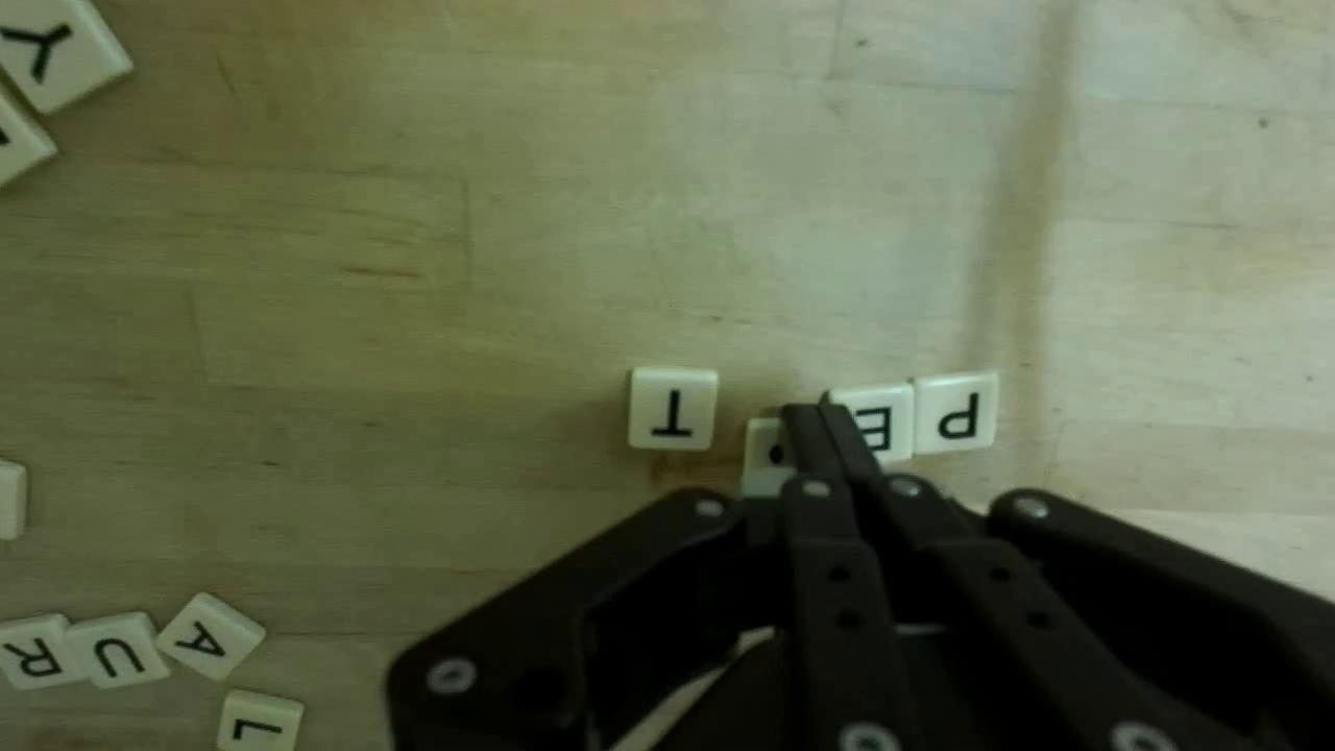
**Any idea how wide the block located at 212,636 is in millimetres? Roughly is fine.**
19

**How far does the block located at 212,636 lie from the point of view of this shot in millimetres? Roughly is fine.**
186

